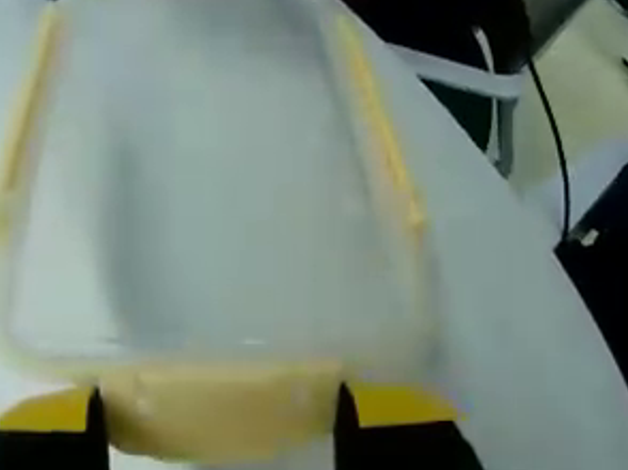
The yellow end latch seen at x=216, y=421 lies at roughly 10.5 centimetres from the camera.
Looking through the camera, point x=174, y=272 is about 16.2 centimetres away.
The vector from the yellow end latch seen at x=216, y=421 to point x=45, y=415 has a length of 4.2 centimetres.
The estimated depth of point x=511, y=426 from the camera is 18.9 centimetres.
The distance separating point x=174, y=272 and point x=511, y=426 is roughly 17.2 centimetres.
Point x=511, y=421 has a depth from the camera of 19.0 centimetres.
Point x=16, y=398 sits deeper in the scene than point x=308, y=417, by 4.3 centimetres.
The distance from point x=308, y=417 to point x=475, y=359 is 12.1 centimetres.
